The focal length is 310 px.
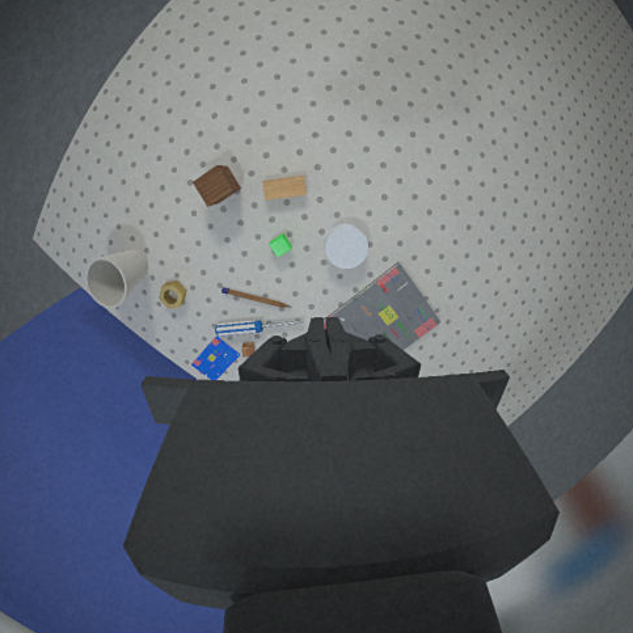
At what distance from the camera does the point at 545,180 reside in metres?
0.389

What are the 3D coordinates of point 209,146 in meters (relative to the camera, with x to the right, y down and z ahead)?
(-0.151, -0.238, 0.369)

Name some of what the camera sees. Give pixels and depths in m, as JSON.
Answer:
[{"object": "pencil", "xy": [253, 298], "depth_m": 0.461}, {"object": "cap", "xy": [346, 247], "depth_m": 0.410}, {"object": "block", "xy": [285, 188], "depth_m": 0.385}, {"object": "book", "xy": [388, 309], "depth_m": 0.473}, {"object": "screwdriver", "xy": [247, 326], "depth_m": 0.470}, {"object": "cube", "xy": [281, 245], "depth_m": 0.414}]

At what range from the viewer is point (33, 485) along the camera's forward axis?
1.152 ft

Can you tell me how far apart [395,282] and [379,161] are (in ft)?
0.588

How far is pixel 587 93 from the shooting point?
0.306 m

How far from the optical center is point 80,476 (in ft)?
1.482

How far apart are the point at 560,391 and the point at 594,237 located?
1934 millimetres

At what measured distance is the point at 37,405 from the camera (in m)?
0.468

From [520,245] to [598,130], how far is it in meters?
0.319

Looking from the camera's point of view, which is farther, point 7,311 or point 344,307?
point 7,311

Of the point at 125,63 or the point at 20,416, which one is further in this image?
the point at 20,416

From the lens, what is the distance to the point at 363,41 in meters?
0.306

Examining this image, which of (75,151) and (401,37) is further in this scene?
(75,151)

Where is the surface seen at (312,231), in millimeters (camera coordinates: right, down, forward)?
(-6, -121, 429)

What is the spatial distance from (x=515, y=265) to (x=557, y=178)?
18.2 cm

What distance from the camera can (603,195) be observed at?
15.46 inches

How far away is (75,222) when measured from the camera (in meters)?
0.400
